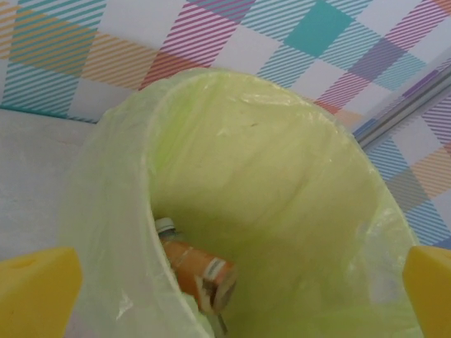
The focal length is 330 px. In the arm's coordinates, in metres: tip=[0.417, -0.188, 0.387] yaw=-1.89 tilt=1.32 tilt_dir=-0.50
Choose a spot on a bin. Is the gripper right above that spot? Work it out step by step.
Bin: pixel (252, 149)
Going straight down, the gripper lands at: (141, 331)
Offset right in the picture ≈ 0.113 m
Offset up in the picture ≈ 0.223 m
Picture right, in the arm's axes = (cos(yaw), sin(yaw)) = (cos(-1.89), sin(-1.89)) = (-0.314, -0.949)
Picture up, in the arm's axes = (-sin(yaw), cos(yaw)) = (0.949, -0.314)
Move = offset right · picture right + offset up · picture up = 0.113 · (-0.314, -0.949) + 0.223 · (0.949, -0.314) = (0.176, -0.177) m
Target = tip + move = (0.417, -0.188) + (0.176, -0.177) = (0.593, -0.365) m
Length of the move = √(0.176² + (-0.177)²) = 0.250 m
Lined up (within 0.02 m)? 0.250 ≥ 0.02, so no
